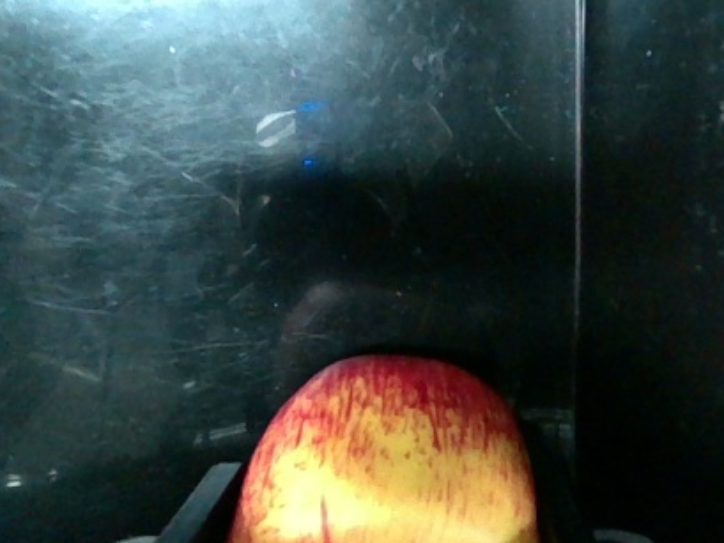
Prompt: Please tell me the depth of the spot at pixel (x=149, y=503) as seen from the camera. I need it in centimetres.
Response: About 18.5 centimetres.

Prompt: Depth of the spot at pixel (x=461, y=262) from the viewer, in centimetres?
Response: About 16.8 centimetres.

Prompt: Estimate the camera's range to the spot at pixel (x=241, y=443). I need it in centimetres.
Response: Estimated at 18.1 centimetres.

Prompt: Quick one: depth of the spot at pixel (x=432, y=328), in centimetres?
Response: Close to 17.3 centimetres.

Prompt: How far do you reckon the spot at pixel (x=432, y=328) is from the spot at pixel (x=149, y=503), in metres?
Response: ~0.086 metres

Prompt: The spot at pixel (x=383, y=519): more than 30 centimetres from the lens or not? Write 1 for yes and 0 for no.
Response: 0

